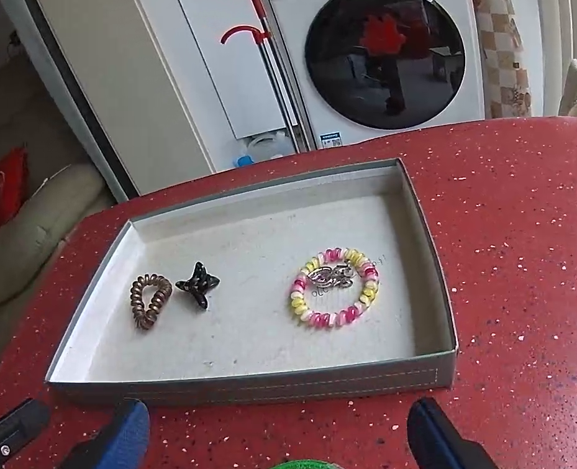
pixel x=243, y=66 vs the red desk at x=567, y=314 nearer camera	The red desk at x=567, y=314
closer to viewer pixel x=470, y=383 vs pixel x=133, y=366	Pixel x=470, y=383
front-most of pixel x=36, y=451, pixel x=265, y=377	Pixel x=265, y=377
